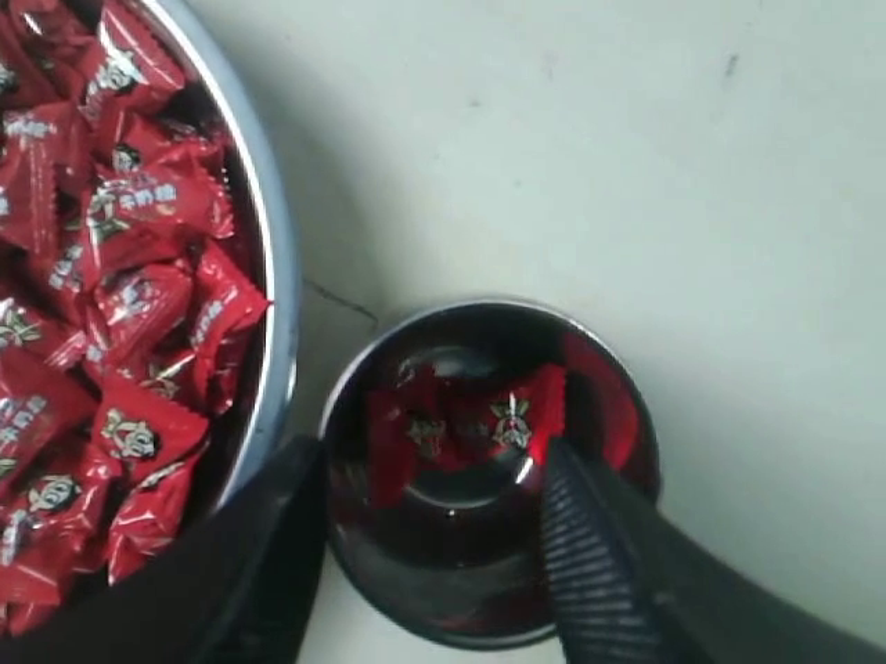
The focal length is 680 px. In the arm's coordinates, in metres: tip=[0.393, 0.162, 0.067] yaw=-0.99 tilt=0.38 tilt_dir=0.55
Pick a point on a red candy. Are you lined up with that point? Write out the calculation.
Red candy: pixel (143, 429)
Spot straight below the gripper: (430, 426)
Error right in the picture ~ -0.075 m
Error up in the picture ~ -0.001 m
Picture right, in the arm's axes = (cos(yaw), sin(yaw)) = (cos(-0.99), sin(-0.99)) = (0.549, -0.836)
Picture up, in the arm's axes = (-sin(yaw), cos(yaw)) = (0.836, 0.549)
Move = error right * picture right + error up * picture up = -0.075 * (0.549, -0.836) + (-0.001) * (0.836, 0.549) = (-0.042, 0.062) m
Goal = tip + move = (0.393, 0.162) + (-0.042, 0.062) = (0.351, 0.224) m
Distance to move = sqrt((-0.042)**2 + 0.062**2) = 0.075 m
Lined up (within 0.02 m)? 0.075 >= 0.02, so no
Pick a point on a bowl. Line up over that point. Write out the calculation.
Bowl: pixel (468, 601)
Spot straight below the gripper: (430, 426)
Error right in the picture ~ 0.008 m
Error up in the picture ~ -0.030 m
Picture right, in the arm's axes = (cos(yaw), sin(yaw)) = (cos(-0.99), sin(-0.99)) = (0.549, -0.836)
Picture up, in the arm's axes = (-sin(yaw), cos(yaw)) = (0.836, 0.549)
Move = error right * picture right + error up * picture up = 0.008 * (0.549, -0.836) + (-0.030) * (0.836, 0.549) = (-0.021, -0.023) m
Goal = tip + move = (0.393, 0.162) + (-0.021, -0.023) = (0.372, 0.139) m
Distance to move = sqrt((-0.021)**2 + (-0.023)**2) = 0.031 m
Already lined up (within 0.02 m)? 0.031 >= 0.02, so no
